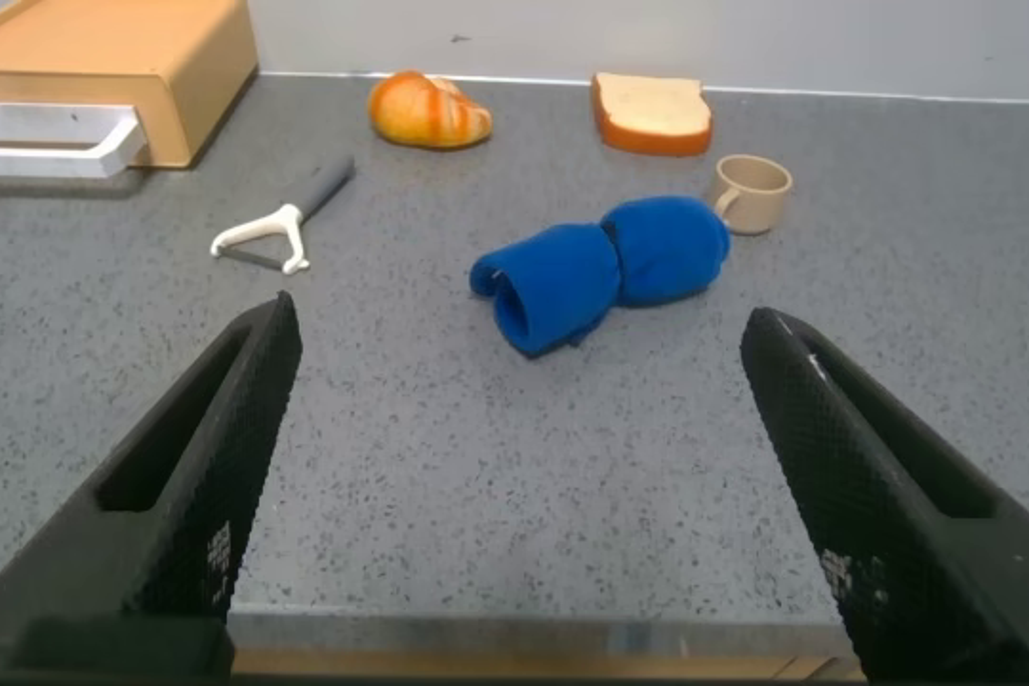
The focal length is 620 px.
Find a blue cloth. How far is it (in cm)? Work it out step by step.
Location: (633, 260)
Edges: (496, 313), (719, 220)
Apparent size = sqrt((719 - 496)^2 + (313 - 220)^2) = 242 px
Actual size ≈ 15.5 cm
Depth = focal length * actual size / apparent size = 620 * 15.5 / 242 = 39.7 cm
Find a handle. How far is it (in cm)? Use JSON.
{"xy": [2, 122], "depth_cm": 46.6}
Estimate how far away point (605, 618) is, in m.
0.257
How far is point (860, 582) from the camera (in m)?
0.085
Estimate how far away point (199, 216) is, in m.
0.456
